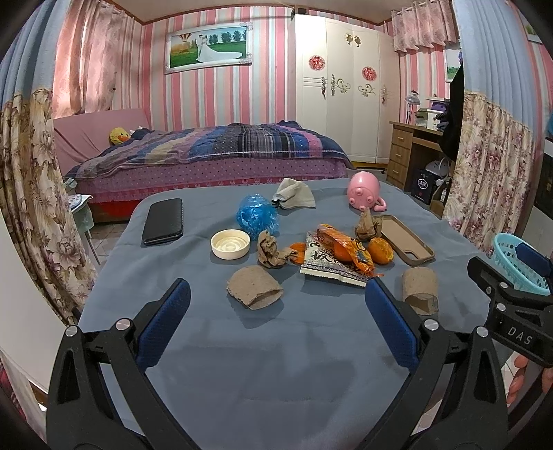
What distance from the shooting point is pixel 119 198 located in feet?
3.976

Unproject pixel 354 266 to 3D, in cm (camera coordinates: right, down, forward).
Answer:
(11.0, 6.5, 28.1)

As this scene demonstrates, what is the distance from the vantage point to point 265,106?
2.841 metres

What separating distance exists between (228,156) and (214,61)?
7.652 ft

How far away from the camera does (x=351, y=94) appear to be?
231.3cm

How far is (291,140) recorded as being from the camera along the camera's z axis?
1282mm

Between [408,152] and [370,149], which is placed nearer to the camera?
[408,152]

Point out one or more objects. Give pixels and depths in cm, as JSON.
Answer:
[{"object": "blue-grey table", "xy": [277, 363], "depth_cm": 16.9}, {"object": "white lid", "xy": [230, 244], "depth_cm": 33.0}, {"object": "printed packet", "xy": [327, 262], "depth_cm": 26.3}, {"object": "black phone", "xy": [163, 221], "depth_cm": 37.6}, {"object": "blue plastic wad", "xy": [257, 215], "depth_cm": 34.9}]

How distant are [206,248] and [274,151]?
1018 millimetres

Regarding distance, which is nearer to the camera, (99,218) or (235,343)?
(235,343)

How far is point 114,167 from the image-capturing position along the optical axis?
1.133 metres

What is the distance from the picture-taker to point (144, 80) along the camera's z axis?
7.561ft

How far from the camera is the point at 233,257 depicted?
0.305 meters

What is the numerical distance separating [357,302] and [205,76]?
3.346 metres

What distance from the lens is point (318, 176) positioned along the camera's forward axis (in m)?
1.331

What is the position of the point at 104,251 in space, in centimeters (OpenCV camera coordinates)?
(-114.2, 21.1, 107.3)

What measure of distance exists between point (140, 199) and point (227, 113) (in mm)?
2136

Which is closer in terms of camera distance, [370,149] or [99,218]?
[99,218]
